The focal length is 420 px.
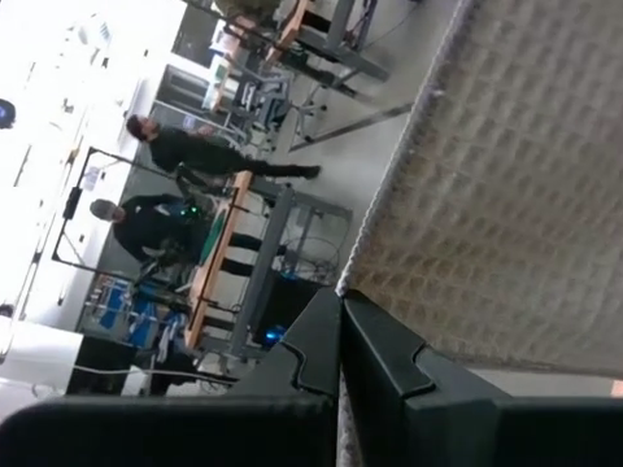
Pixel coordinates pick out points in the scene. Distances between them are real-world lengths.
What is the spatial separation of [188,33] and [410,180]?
3891 mm

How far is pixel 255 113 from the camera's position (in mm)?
3743

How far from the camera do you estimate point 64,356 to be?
3.140 metres

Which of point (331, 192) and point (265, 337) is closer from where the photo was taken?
point (265, 337)

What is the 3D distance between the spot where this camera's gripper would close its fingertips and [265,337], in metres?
2.485

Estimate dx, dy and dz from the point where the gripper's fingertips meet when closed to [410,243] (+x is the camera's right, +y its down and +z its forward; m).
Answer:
(0.017, -0.018, 0.006)

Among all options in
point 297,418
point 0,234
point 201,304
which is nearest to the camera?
point 297,418

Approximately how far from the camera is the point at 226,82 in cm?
362.3

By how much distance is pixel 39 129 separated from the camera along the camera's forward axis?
10.124 ft

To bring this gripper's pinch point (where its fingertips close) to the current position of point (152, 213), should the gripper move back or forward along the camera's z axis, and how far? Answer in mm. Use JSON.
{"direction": "forward", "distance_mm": 2639}

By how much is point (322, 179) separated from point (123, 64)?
6.032ft

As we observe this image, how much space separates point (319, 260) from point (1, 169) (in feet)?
7.720

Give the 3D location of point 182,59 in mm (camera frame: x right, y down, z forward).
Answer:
(-1074, -1452, 3498)

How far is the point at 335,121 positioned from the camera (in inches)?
147.88

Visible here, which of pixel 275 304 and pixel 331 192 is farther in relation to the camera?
pixel 331 192

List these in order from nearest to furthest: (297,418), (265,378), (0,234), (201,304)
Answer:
(297,418) → (265,378) → (201,304) → (0,234)

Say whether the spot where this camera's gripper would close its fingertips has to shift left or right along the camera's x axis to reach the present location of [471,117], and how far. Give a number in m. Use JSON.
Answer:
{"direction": "right", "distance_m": 0.031}

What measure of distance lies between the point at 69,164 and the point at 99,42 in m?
0.977

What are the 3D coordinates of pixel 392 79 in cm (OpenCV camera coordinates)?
(58.4, -110.6, 303.0)

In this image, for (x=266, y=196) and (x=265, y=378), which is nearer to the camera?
(x=265, y=378)

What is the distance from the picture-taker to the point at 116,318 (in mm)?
3013

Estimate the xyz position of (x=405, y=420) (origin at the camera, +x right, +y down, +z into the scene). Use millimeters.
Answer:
(14, 27, 61)

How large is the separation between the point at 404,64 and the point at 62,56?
8.291 feet

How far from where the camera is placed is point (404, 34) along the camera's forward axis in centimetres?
307.5

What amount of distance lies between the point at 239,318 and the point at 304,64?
204.9cm

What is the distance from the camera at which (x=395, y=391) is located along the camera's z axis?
62mm

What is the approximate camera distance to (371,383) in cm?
7.3
